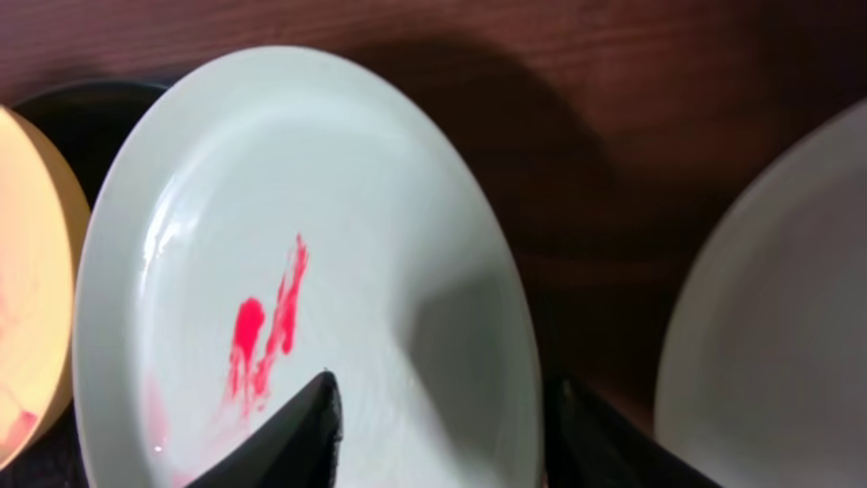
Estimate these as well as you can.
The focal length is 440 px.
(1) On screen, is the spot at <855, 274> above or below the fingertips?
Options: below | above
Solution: above
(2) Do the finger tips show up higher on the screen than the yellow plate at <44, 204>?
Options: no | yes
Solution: no
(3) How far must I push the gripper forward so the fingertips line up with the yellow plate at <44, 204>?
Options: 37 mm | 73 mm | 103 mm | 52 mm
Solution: 103 mm
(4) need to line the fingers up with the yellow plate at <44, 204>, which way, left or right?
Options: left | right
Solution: left
